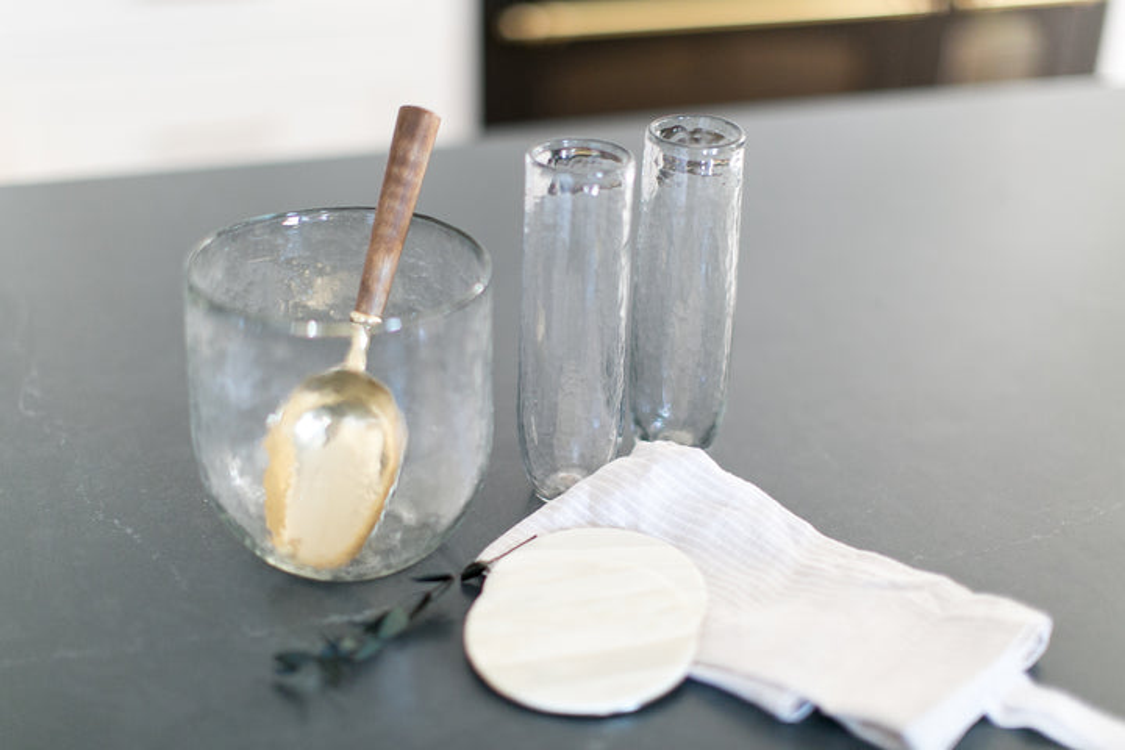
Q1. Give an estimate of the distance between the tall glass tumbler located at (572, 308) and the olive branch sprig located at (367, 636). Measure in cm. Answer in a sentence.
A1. That's roughly 19 cm.

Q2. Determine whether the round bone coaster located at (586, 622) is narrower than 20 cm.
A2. yes

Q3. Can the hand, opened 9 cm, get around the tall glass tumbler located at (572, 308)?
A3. yes

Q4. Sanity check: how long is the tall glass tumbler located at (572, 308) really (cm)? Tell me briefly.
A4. 17 cm.

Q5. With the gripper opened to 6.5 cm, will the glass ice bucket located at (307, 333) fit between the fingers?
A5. no

